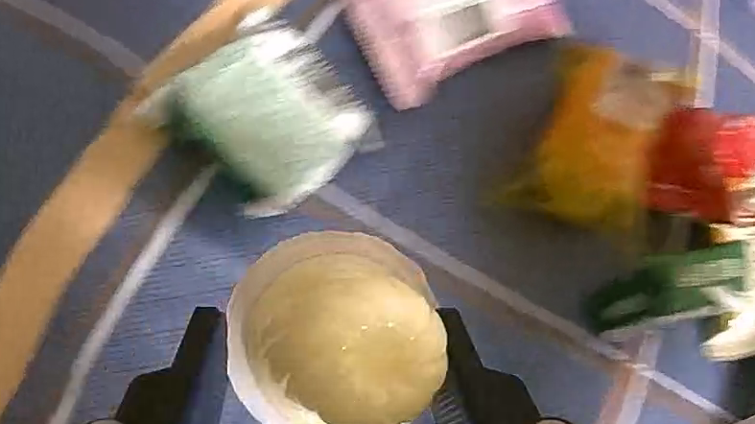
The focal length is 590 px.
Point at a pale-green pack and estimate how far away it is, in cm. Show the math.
Pixel: (271, 120)
Edges: (208, 55), (321, 187)
Apparent span = √((321 − 208)² + (187 − 55)²) = 174 px
Actual span ≈ 6.1 cm
Distance from the camera = focal length × actual span / apparent span = 590 × 6.1 / 174 = 20.7 cm
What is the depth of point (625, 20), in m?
0.290
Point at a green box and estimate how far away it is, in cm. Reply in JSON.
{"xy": [679, 293], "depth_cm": 18.3}
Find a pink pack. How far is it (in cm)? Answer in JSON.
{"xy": [454, 14], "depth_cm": 22.6}
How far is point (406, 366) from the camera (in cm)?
8.7
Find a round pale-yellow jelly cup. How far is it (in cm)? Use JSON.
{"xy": [339, 347], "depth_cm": 8.6}
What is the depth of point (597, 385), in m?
0.205
